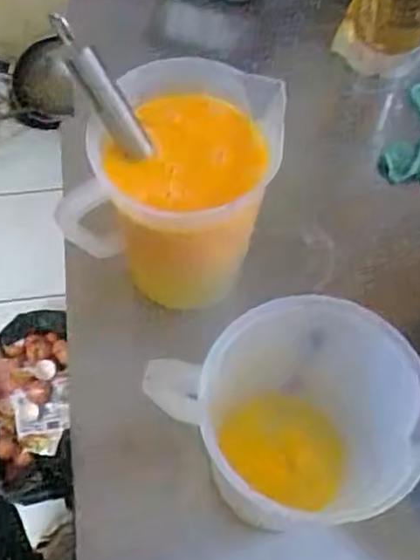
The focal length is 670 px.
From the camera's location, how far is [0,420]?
4.195 ft

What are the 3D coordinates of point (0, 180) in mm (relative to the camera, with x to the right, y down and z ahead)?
(-486, -230, 1555)

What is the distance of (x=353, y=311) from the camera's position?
453 mm

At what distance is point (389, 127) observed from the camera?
0.85 metres

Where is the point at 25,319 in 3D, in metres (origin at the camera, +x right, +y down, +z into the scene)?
(-0.373, 0.080, 1.359)

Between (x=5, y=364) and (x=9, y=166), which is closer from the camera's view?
(x=5, y=364)

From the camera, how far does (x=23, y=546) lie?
1.18 metres

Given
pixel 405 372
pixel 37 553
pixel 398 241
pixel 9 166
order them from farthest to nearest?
pixel 9 166
pixel 37 553
pixel 398 241
pixel 405 372

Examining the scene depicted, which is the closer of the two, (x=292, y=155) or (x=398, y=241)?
(x=398, y=241)

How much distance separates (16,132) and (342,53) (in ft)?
3.21

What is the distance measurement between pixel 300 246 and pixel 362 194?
0.09 m

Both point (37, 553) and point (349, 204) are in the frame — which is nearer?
point (349, 204)

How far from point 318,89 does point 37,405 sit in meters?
0.82

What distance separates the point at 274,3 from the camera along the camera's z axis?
89.0 centimetres

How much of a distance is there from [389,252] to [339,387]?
259 mm

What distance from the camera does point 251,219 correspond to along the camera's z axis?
0.59 metres

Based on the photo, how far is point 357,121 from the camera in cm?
85.5

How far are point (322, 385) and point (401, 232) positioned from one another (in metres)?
0.27

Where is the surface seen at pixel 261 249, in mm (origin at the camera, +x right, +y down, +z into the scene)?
(58, -35, 751)

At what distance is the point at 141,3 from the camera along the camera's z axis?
889mm

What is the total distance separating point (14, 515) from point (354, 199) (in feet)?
2.82

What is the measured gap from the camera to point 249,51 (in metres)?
0.98

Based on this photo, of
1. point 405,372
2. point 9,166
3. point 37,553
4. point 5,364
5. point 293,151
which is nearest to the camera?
point 405,372
